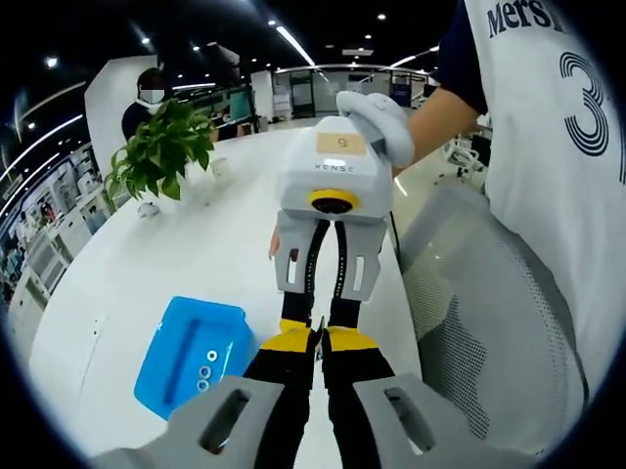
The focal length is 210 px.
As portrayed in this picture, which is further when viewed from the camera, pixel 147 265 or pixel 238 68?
pixel 238 68

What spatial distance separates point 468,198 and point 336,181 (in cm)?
24.3

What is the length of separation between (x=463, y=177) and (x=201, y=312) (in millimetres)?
2662

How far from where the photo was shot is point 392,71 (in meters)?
4.26

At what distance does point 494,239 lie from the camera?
188mm

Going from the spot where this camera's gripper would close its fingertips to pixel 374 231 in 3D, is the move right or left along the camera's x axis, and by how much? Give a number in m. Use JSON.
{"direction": "right", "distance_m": 0.041}

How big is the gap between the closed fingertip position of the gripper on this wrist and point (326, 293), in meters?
0.19

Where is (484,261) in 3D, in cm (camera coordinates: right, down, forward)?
(21.5, 3.3, 19.9)

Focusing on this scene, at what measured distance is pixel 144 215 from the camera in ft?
1.84

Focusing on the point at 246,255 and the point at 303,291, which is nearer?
the point at 303,291

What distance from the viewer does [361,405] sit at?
0.04 m

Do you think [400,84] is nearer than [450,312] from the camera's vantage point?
No

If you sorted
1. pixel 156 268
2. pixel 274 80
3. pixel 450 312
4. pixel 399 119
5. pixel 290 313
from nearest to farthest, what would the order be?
pixel 399 119
pixel 290 313
pixel 450 312
pixel 156 268
pixel 274 80

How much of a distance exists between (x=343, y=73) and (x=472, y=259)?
6.56 meters

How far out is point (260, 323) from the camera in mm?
263

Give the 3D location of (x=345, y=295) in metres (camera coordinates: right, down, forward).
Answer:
(0.022, 0.045, 0.149)

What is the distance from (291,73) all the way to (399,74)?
10.365ft

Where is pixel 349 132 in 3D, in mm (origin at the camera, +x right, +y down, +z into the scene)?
(18, -58, 105)

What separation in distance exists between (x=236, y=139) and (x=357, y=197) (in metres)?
1.71

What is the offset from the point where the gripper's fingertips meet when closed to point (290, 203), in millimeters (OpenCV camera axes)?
(-20, -78, 8)

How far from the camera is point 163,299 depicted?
0.29 metres

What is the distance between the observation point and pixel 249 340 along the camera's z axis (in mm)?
237

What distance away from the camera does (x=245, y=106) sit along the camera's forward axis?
1417 mm

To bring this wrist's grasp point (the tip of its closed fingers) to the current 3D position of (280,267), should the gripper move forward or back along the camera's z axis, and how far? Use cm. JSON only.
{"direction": "forward", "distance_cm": 4.4}

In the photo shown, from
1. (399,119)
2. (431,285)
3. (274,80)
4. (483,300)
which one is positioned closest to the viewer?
(399,119)

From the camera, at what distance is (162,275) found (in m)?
0.34

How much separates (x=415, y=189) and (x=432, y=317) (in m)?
2.35
